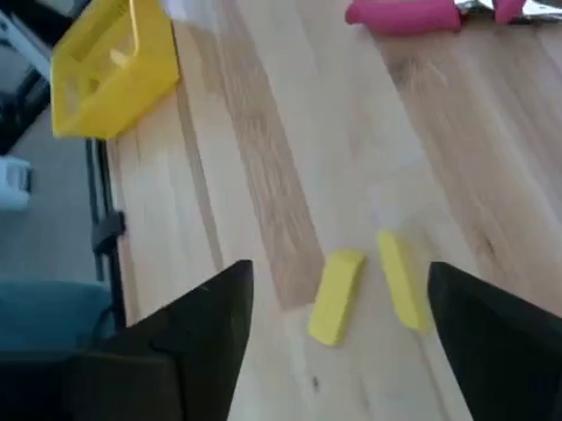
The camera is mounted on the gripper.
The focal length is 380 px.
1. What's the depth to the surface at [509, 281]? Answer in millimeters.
182 mm
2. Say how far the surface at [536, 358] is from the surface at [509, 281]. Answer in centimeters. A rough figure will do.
14 cm
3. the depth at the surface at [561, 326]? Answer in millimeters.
64 mm
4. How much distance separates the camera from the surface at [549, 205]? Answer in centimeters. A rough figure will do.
18 cm
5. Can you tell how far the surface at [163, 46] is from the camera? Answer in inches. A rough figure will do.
15 in
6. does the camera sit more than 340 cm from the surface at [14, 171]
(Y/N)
N
